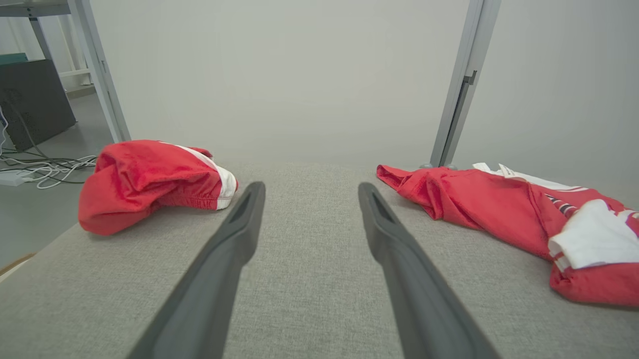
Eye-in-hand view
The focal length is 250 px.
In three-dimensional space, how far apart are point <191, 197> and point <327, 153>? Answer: About 49.4 centimeters.
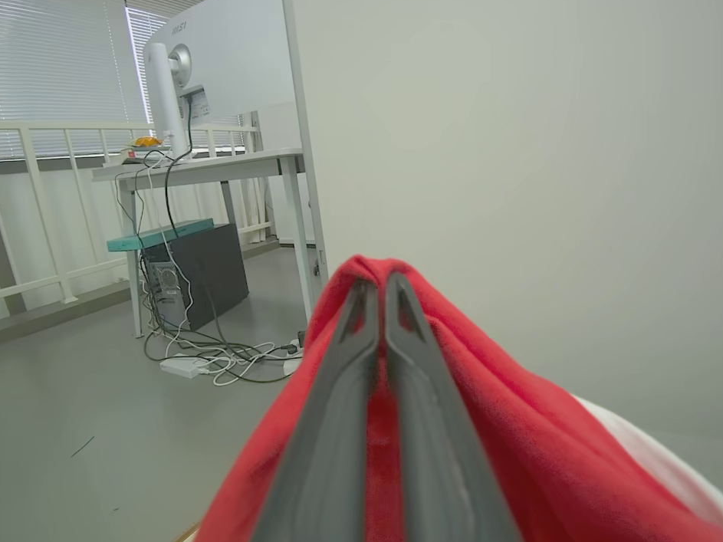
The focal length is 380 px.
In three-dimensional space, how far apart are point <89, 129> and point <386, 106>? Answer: About 233.3 centimeters.
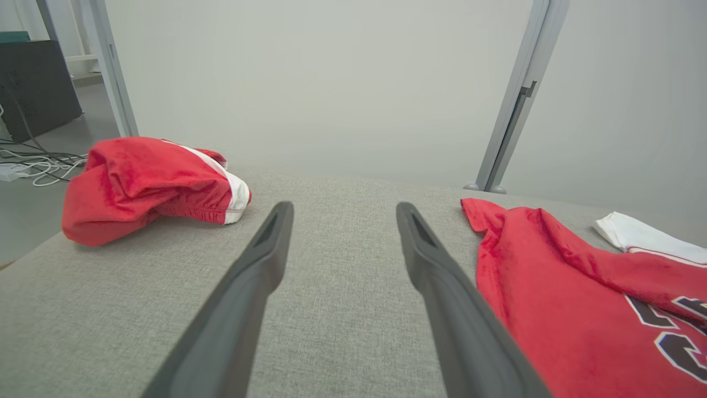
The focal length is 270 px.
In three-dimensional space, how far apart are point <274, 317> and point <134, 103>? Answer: About 83.1 centimeters.
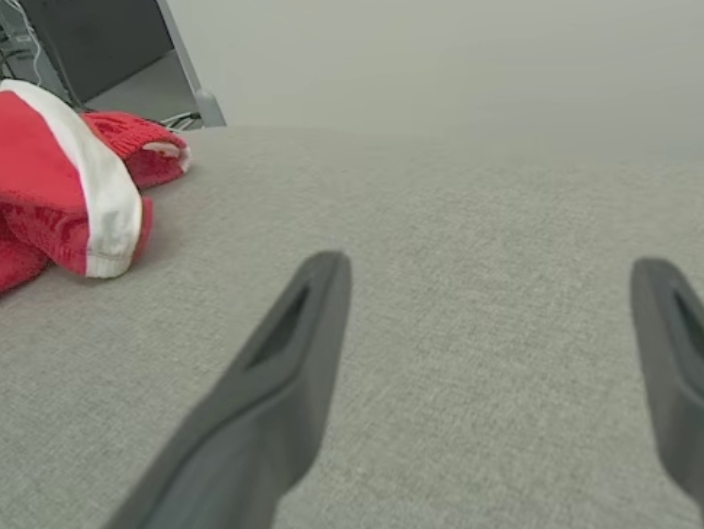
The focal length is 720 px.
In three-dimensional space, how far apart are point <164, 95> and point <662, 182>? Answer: About 175.7 centimeters.
